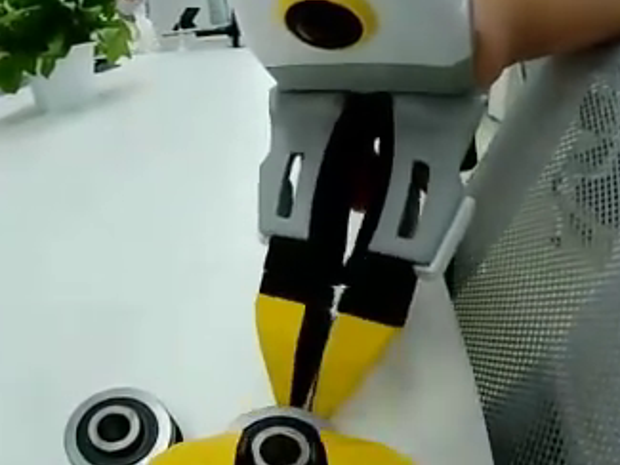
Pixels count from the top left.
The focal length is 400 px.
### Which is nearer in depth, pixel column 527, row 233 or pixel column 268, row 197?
Pixel column 268, row 197.

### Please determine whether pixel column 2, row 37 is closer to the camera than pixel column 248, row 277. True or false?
False.

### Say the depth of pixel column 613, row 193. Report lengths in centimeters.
Around 16.3 centimeters.

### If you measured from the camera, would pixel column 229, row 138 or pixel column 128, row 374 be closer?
Pixel column 128, row 374.

